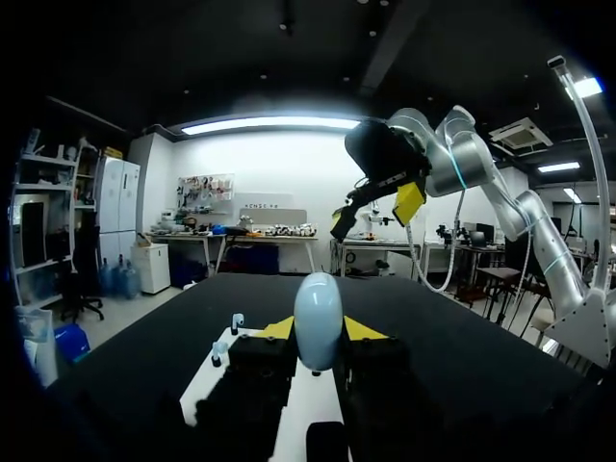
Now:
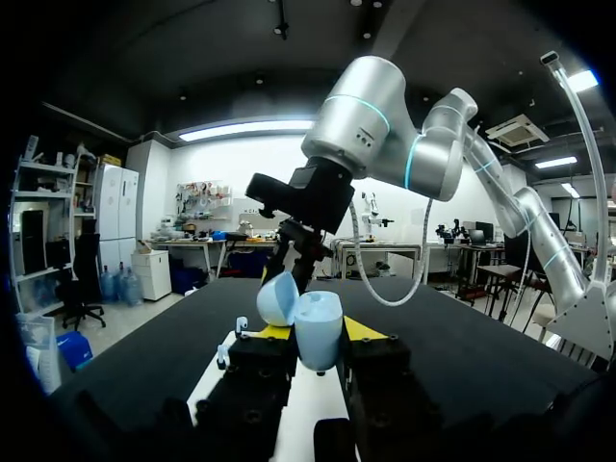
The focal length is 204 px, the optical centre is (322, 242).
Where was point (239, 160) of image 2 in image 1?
[241, 154]
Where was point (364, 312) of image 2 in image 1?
[364, 311]
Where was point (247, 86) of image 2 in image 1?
[252, 80]
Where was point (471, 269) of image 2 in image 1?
[470, 271]
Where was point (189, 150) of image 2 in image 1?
[191, 144]
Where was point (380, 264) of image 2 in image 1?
[380, 262]
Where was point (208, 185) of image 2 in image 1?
[209, 179]
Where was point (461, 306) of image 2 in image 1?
[460, 308]
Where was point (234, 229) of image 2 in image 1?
[234, 224]
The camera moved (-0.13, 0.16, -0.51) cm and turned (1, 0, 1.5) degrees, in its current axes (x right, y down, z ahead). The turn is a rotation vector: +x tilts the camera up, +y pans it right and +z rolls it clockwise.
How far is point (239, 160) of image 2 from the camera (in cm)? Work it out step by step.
Same point in image 1: (241, 154)
Lens distortion: too large to triangulate
Depth ≈ 297.3 cm
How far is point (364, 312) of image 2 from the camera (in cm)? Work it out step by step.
Same point in image 1: (364, 311)
Lens distortion: small
Without the rotation = (364, 311) rotated by (-1, 0, -1.5) degrees = (366, 314)
Parallax in x = 366 − 364 = 2 px, too small to triangulate
Depth ≈ 40.6 cm
